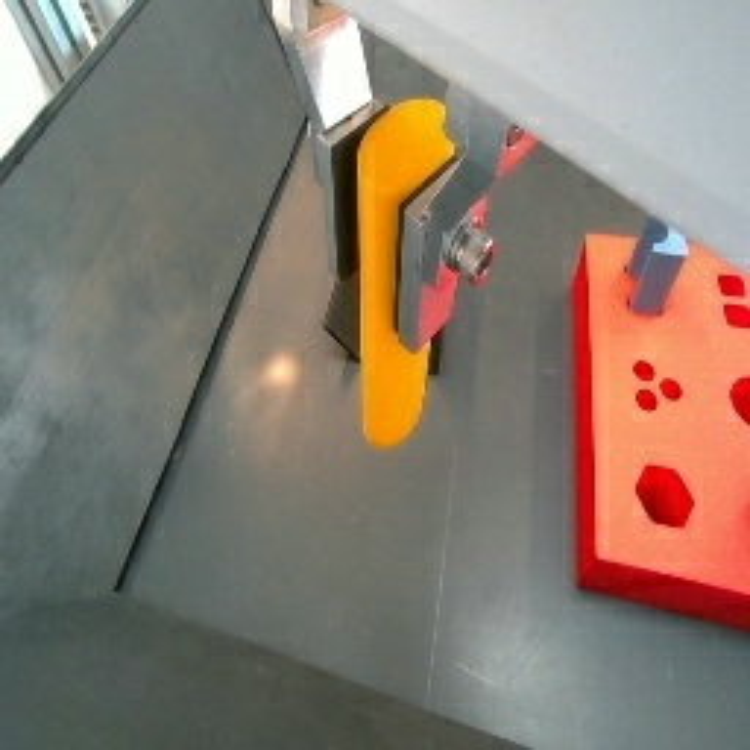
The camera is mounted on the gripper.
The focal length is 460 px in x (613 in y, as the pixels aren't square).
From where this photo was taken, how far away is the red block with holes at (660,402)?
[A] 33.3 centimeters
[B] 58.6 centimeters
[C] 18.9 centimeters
[A]
